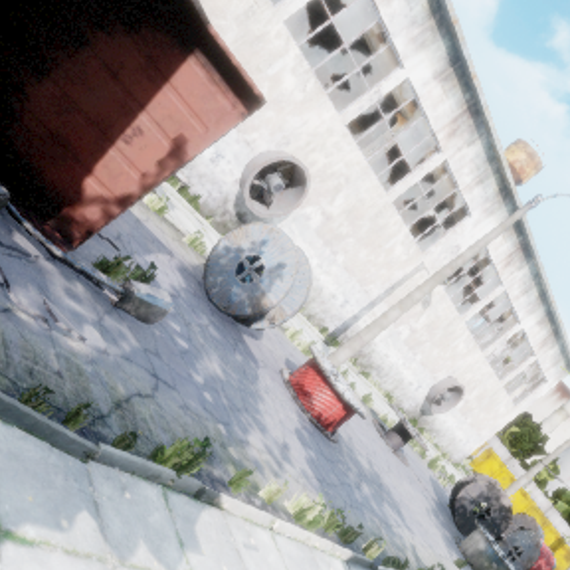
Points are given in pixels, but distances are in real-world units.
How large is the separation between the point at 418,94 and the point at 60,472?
18293 millimetres

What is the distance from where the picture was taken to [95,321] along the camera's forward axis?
776 cm

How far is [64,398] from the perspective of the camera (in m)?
5.98

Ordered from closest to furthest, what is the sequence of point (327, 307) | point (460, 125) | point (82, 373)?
point (82, 373) → point (460, 125) → point (327, 307)

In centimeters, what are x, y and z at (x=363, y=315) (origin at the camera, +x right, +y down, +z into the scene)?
(342, 128, 2657)

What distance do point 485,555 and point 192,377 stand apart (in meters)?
13.5

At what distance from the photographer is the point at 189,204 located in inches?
751

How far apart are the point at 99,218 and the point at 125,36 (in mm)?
2228

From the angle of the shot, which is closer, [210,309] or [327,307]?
[210,309]

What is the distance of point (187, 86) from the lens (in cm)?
784

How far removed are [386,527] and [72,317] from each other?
27.7ft

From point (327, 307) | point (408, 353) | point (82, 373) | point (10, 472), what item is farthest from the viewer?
point (408, 353)

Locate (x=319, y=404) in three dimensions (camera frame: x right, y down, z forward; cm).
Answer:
(83, 258, 1382)

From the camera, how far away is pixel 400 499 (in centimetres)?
1628

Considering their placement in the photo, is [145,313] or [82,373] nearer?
[82,373]

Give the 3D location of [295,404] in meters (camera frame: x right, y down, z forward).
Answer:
(0.31, 2.51, 13.56)

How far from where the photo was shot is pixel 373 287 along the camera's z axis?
25.7m

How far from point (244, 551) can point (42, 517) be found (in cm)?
275

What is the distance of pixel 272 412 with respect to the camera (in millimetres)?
11516

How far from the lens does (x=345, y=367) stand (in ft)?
84.9

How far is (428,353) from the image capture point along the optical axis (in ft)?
99.8

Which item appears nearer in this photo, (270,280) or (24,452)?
(24,452)

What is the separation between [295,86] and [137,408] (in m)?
13.8
